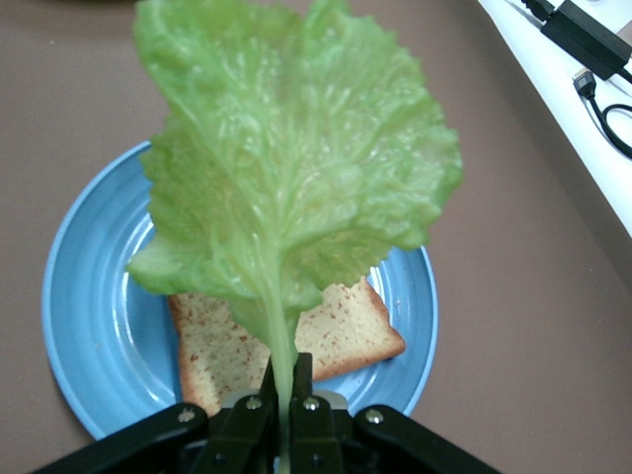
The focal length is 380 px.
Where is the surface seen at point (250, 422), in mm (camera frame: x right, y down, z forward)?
(-20, 53, 110)

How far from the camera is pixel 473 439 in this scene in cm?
22.5

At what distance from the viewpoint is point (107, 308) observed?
7.15 inches

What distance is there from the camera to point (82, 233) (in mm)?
183

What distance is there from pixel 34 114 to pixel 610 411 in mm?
422

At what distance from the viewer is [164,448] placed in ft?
0.325

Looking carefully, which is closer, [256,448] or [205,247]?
[256,448]

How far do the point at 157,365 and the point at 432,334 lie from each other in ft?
0.474

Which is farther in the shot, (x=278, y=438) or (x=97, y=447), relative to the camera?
(x=278, y=438)

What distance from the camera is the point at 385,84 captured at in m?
0.118

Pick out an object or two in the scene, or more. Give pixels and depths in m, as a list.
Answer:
- lettuce (295, 158): 0.116 m
- bread (336, 335): 0.200 m

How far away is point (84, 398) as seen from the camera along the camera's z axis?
0.155 m

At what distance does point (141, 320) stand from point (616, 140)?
49.4 cm

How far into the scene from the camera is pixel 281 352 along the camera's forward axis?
0.125m

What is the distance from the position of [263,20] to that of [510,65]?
0.406 meters

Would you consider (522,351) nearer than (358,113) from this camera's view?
No

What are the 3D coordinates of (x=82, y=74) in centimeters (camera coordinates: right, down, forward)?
(-15.3, -10.7, 24.6)

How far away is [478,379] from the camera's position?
24.3 centimetres
